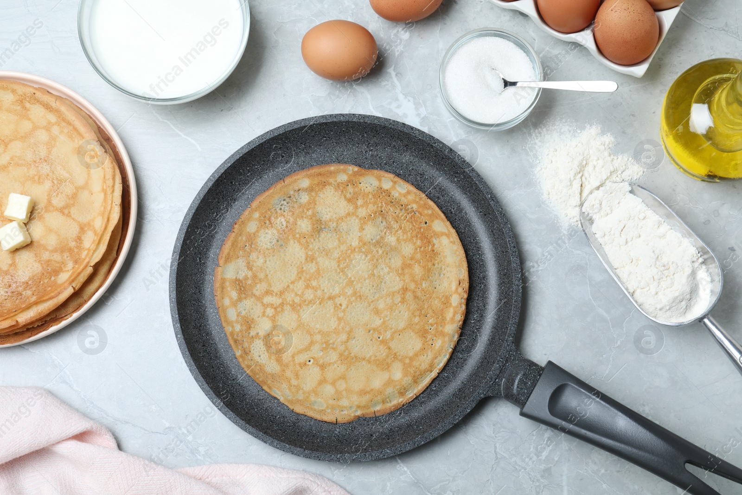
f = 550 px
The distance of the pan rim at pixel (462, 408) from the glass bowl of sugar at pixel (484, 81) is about 23.5 centimeters.
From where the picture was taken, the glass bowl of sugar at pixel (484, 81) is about 40.3 centimeters away.
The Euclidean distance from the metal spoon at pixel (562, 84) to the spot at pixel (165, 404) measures 37.0 centimeters.
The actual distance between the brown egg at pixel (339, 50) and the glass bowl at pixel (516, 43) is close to 13.1 centimeters.
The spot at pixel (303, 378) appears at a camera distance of 40.4 centimeters.
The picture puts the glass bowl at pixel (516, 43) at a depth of 40.6 centimeters.
